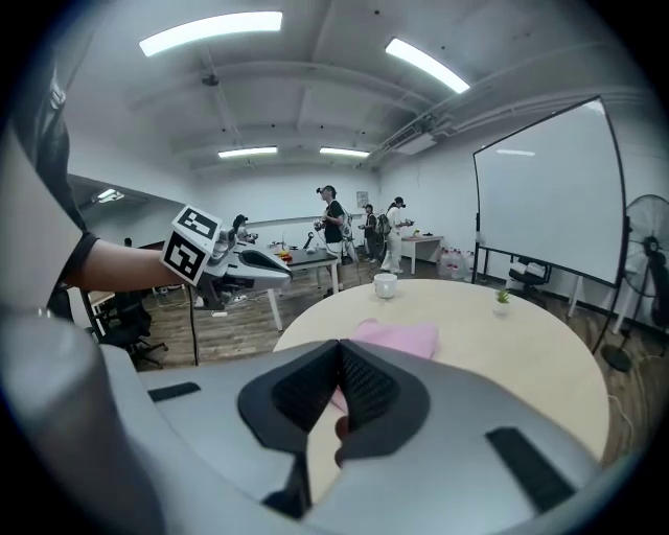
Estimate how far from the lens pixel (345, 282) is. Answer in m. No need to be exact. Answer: 3.1 m
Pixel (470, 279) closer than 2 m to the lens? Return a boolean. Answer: False
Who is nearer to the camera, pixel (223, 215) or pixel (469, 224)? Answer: Pixel (469, 224)
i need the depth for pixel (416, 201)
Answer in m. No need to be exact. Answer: 3.8 m
